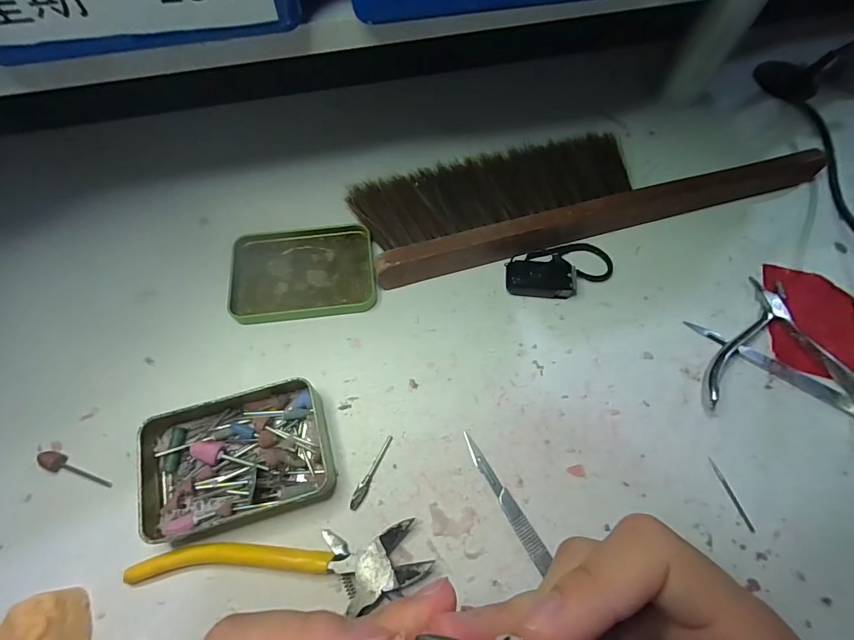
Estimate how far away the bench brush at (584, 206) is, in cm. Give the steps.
Opposite edges: (376, 261), (821, 150)
Physical size across the view ≈ 35.5 cm
Size in the image = √((821 − 376)² + (261 − 150)²) = 459 px
Focal length ≈ 420 px
Distance from the camera = focal length × physical size ÷ size in the image = 420 × 35.5 ÷ 459 = 32.5 cm
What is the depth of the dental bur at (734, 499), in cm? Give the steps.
Opposite edges: (708, 457), (754, 532)
Physical size across the view ≈ 5.0 cm
Size in the image = √((754 − 708)² + (532 − 457)²) = 88 px
Distance from the camera = focal length × physical size ÷ size in the image = 420 × 5.0 ÷ 88 = 23.9 cm
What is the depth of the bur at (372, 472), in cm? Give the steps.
Opposite edges: (389, 435), (351, 511)
Physical size across the view ≈ 4.8 cm
Size in the image = √((389 − 351)² + (511 − 435)²) = 85 px
Distance from the camera = focal length × physical size ÷ size in the image = 420 × 4.8 ÷ 85 = 23.7 cm
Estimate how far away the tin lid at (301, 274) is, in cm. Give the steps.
Opposite edges: (229, 285), (375, 270)
Physical size across the view ≈ 10.4 cm
Size in the image = √((375 − 229)² + (285 − 270)²) = 147 px
Distance from the camera = focal length × physical size ÷ size in the image = 420 × 10.4 ÷ 147 = 29.7 cm
